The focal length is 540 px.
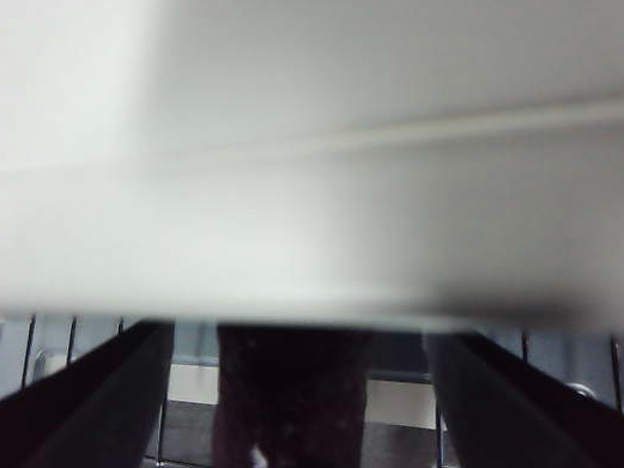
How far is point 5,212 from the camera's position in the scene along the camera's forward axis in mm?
100

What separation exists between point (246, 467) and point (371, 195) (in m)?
0.09

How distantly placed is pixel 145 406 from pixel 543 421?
0.07m

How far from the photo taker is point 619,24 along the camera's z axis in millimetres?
70

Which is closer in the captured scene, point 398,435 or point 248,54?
point 248,54

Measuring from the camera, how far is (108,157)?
9.4cm

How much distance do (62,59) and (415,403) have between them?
7.46 inches

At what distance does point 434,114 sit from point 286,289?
0.04 m

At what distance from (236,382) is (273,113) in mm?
77

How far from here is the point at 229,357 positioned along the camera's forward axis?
0.14m

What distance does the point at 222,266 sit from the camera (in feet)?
0.29

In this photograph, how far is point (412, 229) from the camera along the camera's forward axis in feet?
0.26

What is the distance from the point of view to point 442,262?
0.08 meters

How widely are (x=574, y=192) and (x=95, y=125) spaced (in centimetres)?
7.8

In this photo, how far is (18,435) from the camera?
0.07 m

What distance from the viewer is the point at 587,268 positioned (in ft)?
0.25

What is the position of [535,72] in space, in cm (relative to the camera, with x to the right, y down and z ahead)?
(3.0, -2.2, 7.3)

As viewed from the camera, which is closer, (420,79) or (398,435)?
(420,79)

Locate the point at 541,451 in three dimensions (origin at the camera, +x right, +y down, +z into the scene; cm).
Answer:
(3.6, 3.4, 8.6)

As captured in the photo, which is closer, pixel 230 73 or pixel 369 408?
pixel 230 73

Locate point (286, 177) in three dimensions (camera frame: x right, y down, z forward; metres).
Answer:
(-0.004, -0.009, 0.084)
